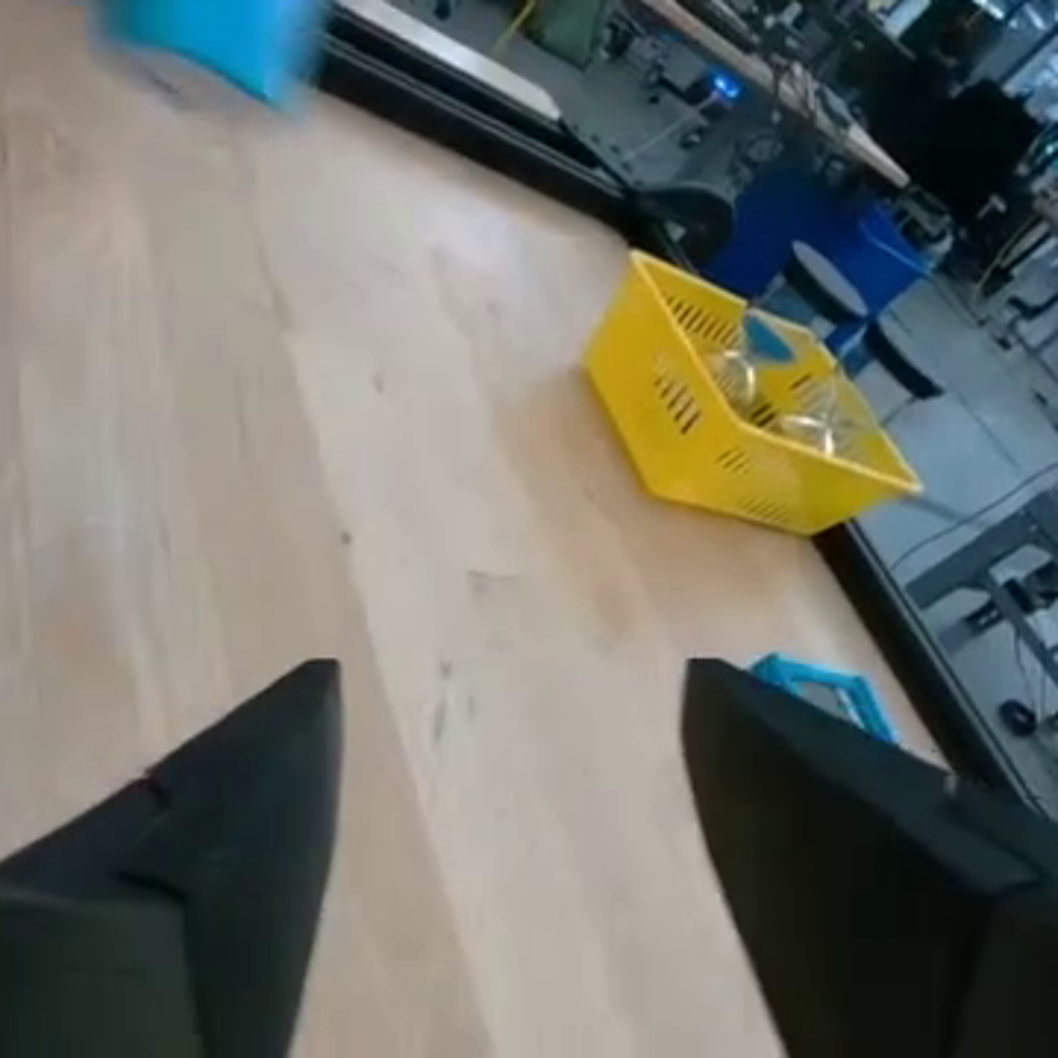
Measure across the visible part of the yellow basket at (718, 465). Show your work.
Actual size ≈ 16.4 cm
Edge pixels: (589, 345), (905, 493)
Size in pixels = √((905 - 589)² + (493 - 345)²) = 349 px
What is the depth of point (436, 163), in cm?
52.8
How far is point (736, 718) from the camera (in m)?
0.091
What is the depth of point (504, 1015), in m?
0.223
